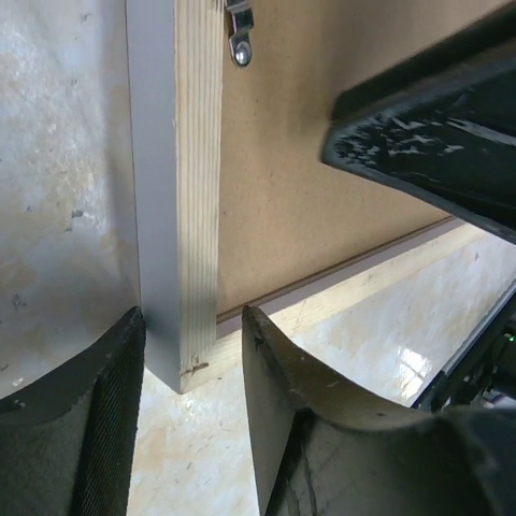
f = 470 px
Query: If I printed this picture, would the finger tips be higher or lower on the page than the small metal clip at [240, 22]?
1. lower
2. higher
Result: 1.
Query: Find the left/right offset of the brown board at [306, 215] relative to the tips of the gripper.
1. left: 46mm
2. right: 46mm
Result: 2.
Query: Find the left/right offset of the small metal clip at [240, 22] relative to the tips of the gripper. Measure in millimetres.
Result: Right: 13mm.
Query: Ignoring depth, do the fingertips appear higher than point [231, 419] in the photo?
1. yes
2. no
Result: 1.
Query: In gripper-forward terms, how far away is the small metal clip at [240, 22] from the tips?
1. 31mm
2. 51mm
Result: 2.
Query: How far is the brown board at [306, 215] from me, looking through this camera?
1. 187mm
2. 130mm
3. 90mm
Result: 1.
